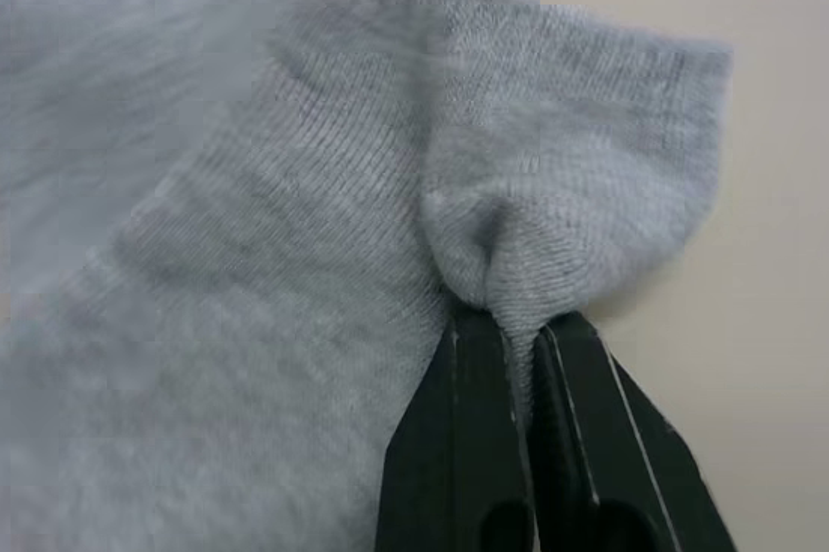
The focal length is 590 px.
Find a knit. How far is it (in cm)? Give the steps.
Position in the image: (264, 300)
Endpoints: (0, 269), (647, 269)
Size in pixels = 647 - 0 = 647 px
Actual size ~ 10.2 cm
Depth = focal length * actual size / size in pixels = 590 * 10.2 / 647 = 9.3 cm
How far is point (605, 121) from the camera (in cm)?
8.8
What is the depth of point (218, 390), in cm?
8.5
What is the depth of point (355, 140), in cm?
9.1
